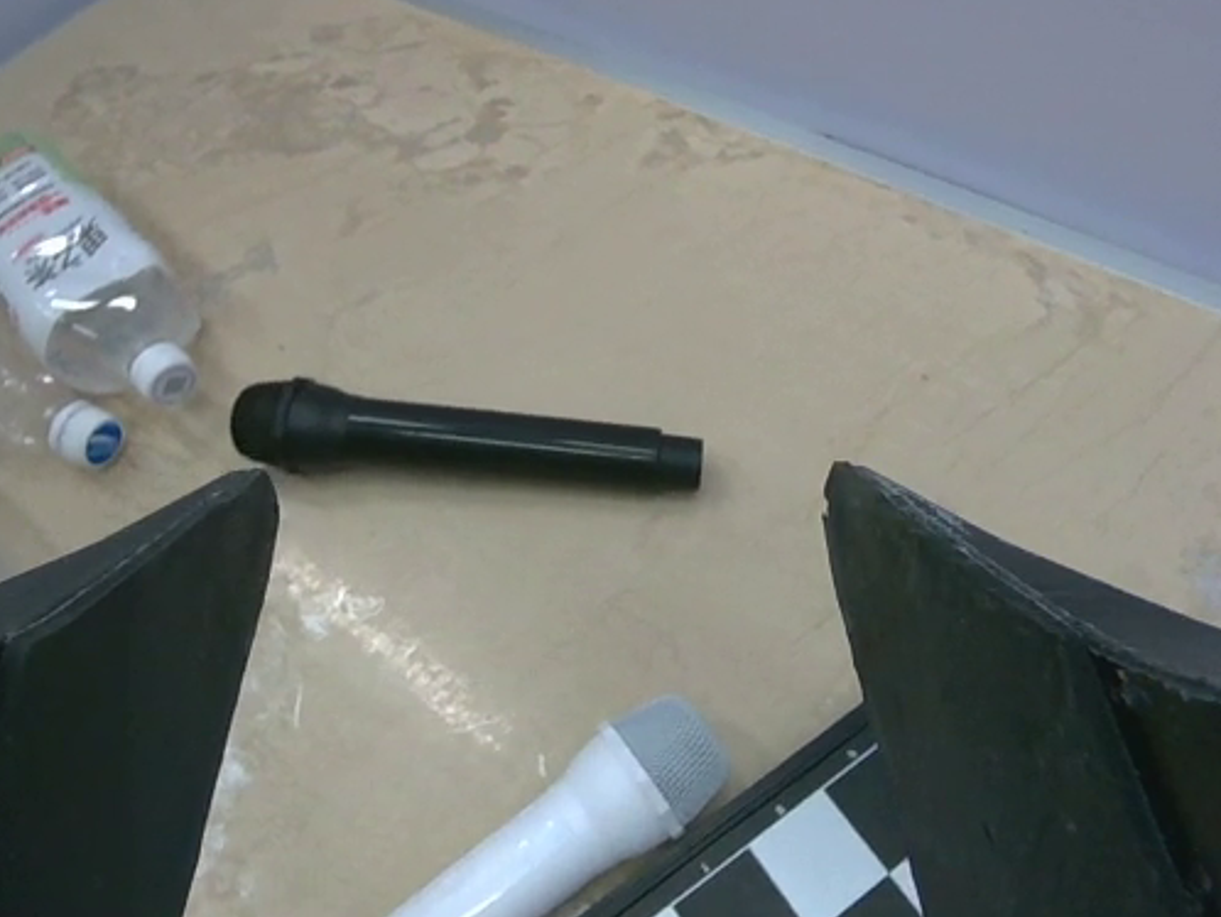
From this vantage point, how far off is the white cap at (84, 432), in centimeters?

Approx. 49.6cm.

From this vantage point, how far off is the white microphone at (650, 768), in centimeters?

Approx. 35.2cm.

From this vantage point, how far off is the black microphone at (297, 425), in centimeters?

Approx. 46.8cm.

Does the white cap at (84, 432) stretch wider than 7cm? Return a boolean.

False

